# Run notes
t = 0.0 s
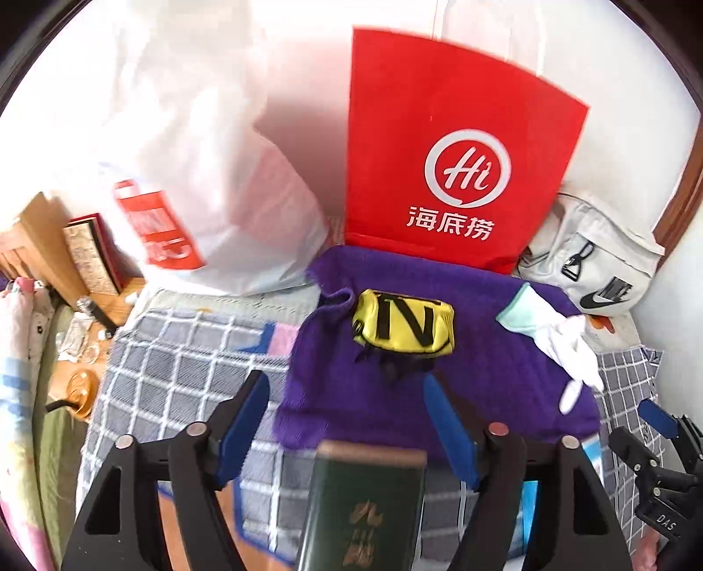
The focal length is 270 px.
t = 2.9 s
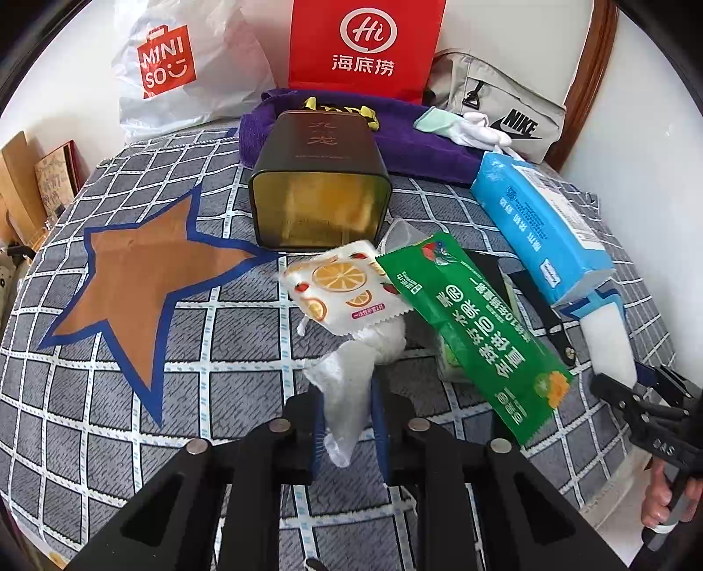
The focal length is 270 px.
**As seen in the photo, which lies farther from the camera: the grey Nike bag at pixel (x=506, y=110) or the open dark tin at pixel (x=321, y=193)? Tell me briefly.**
The grey Nike bag is further.

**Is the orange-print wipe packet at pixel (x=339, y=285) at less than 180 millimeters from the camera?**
Yes.

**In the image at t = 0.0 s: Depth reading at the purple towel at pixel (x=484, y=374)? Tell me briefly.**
The depth is 258 millimeters.

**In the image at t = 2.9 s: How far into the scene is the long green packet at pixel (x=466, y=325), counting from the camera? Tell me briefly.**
The camera is 129 millimeters from the long green packet at pixel (x=466, y=325).

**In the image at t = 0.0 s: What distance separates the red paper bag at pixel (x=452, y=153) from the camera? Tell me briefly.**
Roughly 200 millimeters.

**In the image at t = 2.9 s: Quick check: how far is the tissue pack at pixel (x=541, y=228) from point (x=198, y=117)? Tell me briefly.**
~432 millimeters

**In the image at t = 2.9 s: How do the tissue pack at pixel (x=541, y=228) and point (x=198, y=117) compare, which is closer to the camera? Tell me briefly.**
The tissue pack at pixel (x=541, y=228), by the look of it.

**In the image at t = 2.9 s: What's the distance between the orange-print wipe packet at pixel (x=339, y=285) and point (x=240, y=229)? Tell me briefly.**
My estimate is 94 millimeters.

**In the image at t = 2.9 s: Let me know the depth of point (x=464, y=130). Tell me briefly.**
Estimated at 308 millimeters.

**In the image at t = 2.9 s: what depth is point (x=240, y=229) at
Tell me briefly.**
It's about 178 millimeters away.

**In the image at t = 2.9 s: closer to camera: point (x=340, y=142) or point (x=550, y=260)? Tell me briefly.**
The closer one is point (x=340, y=142).

